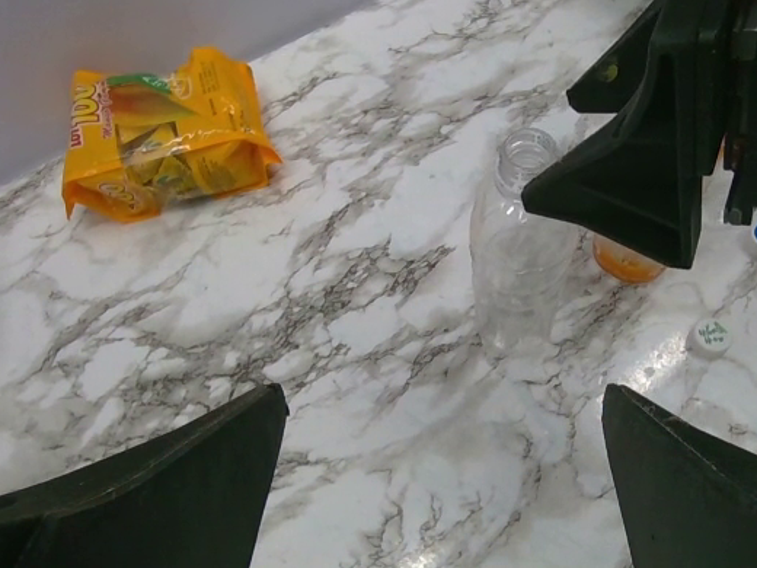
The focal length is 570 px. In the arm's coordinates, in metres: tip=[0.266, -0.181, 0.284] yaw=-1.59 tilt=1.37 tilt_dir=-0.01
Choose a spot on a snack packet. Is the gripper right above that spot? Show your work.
Snack packet: at (156, 142)
Where the gripper would land: (472, 543)
Error right in the picture: about -0.261 m
Error up in the picture: about 0.307 m
Picture right, in the arm's axes = (cos(yaw), sin(yaw)) = (cos(-1.59), sin(-1.59)) = (-0.019, -1.000)
Picture up, in the arm's axes = (-sin(yaw), cos(yaw)) = (1.000, -0.019)
Move = error right * picture right + error up * picture up = -0.261 * (-0.019, -1.000) + 0.307 * (1.000, -0.019) = (0.312, 0.255) m
Goal = tip + move = (0.266, -0.181) + (0.312, 0.255) = (0.578, 0.074) m
Distance to move = sqrt(0.312^2 + 0.255^2) = 0.403 m
Lined up (within 0.02 m)? 0.403 >= 0.02, so no
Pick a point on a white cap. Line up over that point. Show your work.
White cap: at (709, 341)
Where the gripper would land: (472, 543)
Error right in the picture: about 0.184 m
Error up in the picture: about 0.145 m
Picture right, in the arm's axes = (cos(yaw), sin(yaw)) = (cos(-1.59), sin(-1.59)) = (-0.019, -1.000)
Picture up, in the arm's axes = (-sin(yaw), cos(yaw)) = (1.000, -0.019)
Move = error right * picture right + error up * picture up = 0.184 * (-0.019, -1.000) + 0.145 * (1.000, -0.019) = (0.142, -0.187) m
Goal = tip + move = (0.266, -0.181) + (0.142, -0.187) = (0.408, -0.368) m
Distance to move = sqrt(0.142^2 + (-0.187)^2) = 0.235 m
Lined up before moving (within 0.02 m)? 0.235 >= 0.02, so no
